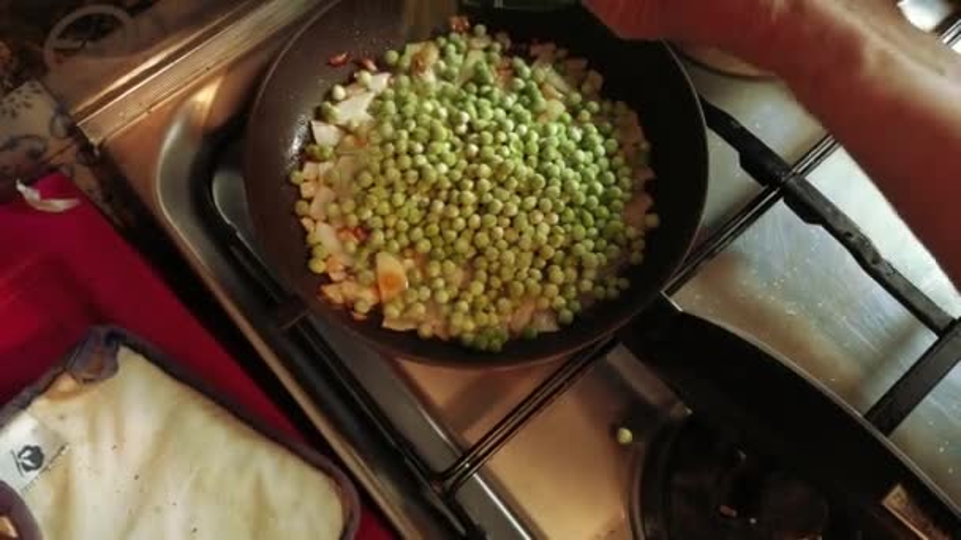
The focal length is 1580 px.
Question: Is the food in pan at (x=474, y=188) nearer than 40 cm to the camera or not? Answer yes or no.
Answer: no

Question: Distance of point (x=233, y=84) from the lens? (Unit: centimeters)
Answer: 89.7 cm

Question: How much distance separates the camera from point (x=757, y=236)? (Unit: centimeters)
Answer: 94.0 cm

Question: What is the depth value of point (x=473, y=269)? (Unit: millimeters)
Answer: 892 mm

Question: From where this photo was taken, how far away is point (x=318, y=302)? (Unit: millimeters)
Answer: 848 mm

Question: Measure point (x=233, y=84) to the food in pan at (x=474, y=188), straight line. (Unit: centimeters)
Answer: 15.0 cm

